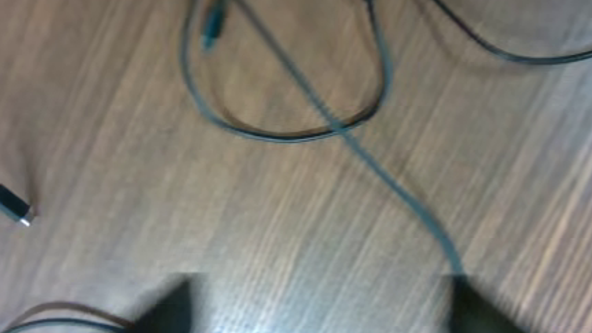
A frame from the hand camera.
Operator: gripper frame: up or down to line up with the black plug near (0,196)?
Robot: down
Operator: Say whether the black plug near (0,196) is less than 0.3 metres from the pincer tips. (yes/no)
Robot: yes
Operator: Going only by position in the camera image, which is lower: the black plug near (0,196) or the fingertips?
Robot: the fingertips
